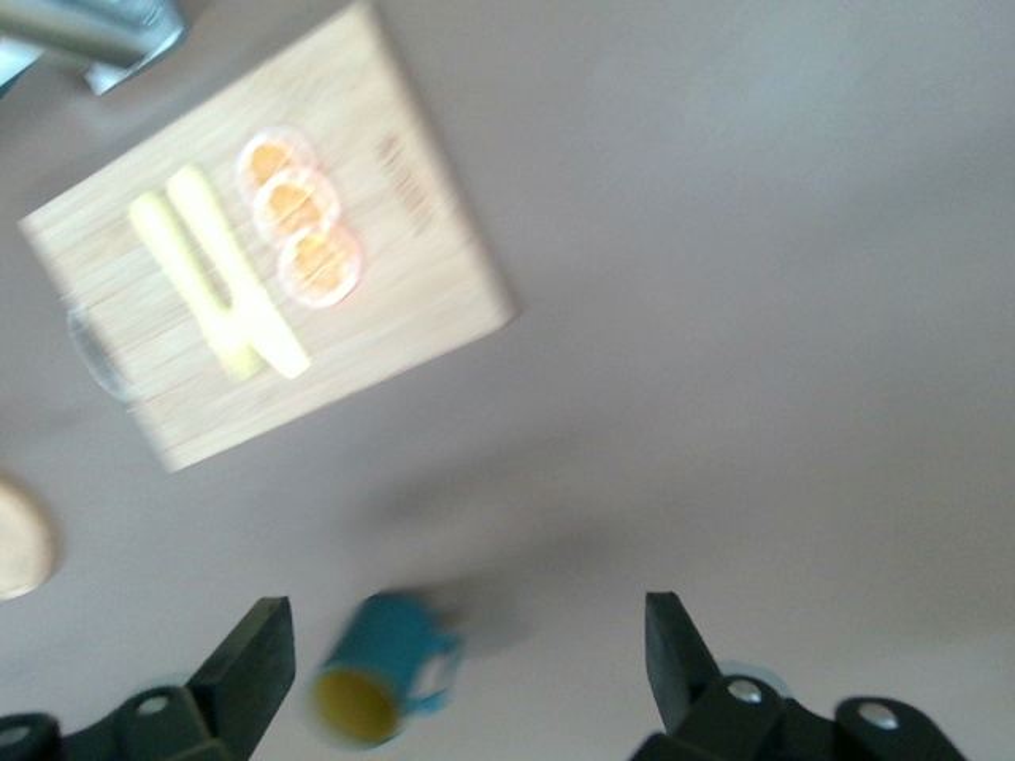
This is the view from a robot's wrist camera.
Question: Planning a pinch grasp: is the rectangular wooden cutting board at column 430, row 270 narrower than the 100 mm finger gap?
Answer: no

Question: What's the z-distance of the cup at column 376, row 687 from the camera? Roughly is fine.
Answer: 483 mm

